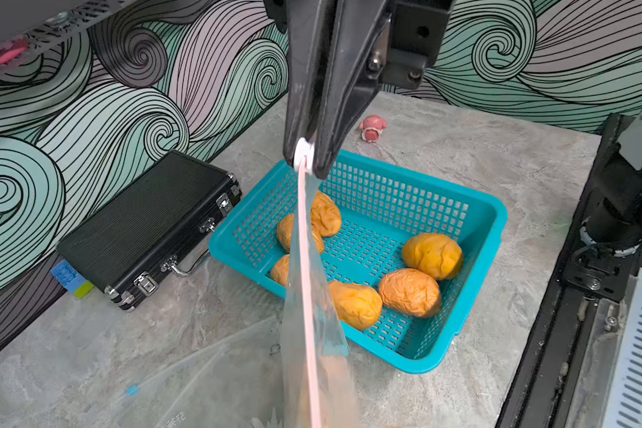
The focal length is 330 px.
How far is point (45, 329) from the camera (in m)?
0.585
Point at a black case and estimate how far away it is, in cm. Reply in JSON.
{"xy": [161, 214], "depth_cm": 60.5}
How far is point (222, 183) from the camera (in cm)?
63.0
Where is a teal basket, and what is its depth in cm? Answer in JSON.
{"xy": [393, 202], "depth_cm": 53.6}
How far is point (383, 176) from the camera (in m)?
0.521
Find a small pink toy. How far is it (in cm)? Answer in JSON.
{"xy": [370, 131], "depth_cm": 71.1}
